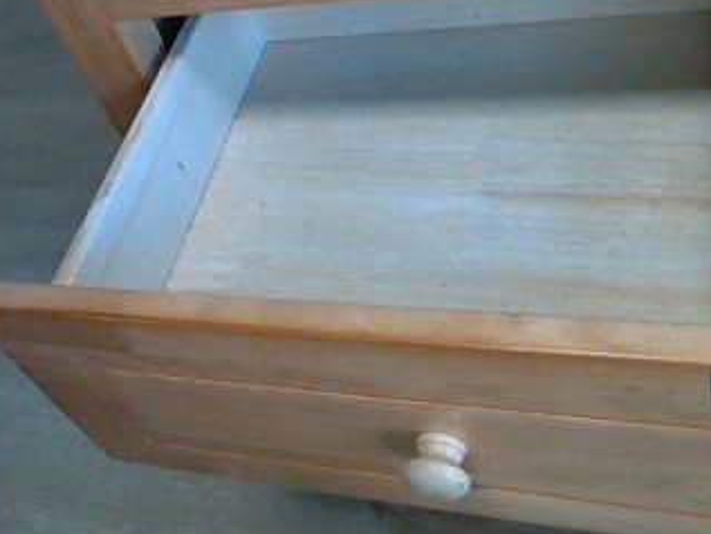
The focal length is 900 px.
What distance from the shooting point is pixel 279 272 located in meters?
0.467

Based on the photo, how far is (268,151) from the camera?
0.519 m

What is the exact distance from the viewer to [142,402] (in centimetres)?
39.4

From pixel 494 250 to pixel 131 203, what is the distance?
181mm

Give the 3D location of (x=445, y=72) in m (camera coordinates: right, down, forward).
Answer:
(0.052, -0.114, 0.522)

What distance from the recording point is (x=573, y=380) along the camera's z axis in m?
0.293

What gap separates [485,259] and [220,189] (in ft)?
0.522

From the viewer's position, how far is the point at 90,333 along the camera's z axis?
0.349m

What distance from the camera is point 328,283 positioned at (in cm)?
45.7

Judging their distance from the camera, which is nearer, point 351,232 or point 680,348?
point 680,348

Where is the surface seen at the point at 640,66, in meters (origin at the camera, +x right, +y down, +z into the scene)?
(0.152, -0.109, 0.486)

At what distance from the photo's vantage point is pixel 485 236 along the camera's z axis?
45.2 cm

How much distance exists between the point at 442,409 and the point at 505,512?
3.51 inches

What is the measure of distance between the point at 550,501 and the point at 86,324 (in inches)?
7.69

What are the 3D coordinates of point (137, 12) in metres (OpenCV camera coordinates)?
(-0.116, -0.135, 0.456)

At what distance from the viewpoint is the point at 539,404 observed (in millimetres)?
311

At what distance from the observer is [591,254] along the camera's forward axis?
0.432 meters

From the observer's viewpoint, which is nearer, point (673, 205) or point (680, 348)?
point (680, 348)

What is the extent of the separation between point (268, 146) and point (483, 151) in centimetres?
12.5

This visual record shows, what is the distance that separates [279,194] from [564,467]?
22.5cm
